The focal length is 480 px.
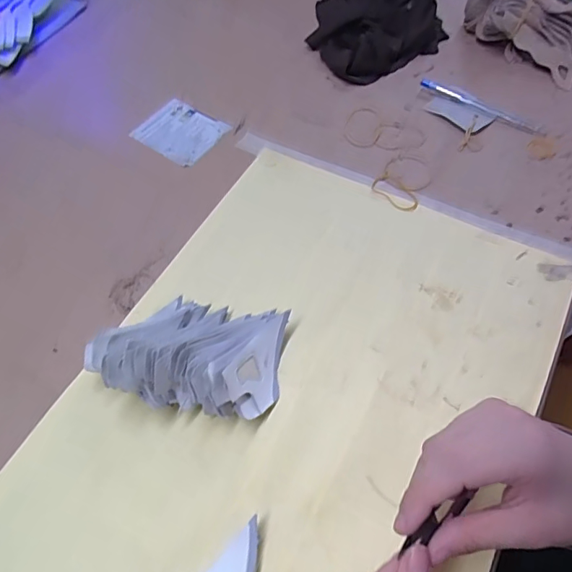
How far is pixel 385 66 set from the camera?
54.4 centimetres

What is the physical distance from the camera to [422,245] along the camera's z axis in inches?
16.36

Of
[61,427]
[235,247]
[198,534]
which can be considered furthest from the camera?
[235,247]

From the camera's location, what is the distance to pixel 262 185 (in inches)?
17.68

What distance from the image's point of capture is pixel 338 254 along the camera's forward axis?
0.412 meters

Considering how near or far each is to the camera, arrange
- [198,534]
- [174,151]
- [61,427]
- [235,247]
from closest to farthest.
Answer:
[198,534] < [61,427] < [235,247] < [174,151]

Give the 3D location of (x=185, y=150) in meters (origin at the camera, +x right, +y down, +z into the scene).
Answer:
(-0.105, -0.141, 0.493)

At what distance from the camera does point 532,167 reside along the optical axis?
0.453 metres

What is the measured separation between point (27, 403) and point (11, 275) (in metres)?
0.127

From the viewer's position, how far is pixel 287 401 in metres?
0.355

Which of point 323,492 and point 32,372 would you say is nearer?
point 323,492

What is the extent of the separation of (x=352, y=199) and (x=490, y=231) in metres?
0.127

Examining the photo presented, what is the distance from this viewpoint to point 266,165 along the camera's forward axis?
0.472m

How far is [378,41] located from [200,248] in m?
0.333

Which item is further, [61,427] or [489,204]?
[489,204]

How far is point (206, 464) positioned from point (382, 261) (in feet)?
0.705

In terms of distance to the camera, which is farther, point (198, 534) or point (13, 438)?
point (13, 438)

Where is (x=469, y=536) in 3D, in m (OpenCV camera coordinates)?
(0.095, 0.129, 0.247)

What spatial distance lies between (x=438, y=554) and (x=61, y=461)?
0.258 meters

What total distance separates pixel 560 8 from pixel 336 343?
1.427 ft

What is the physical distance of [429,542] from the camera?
24.8cm

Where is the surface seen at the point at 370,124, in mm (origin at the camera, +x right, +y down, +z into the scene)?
(90, -171, 499)

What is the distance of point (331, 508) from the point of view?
0.321 metres
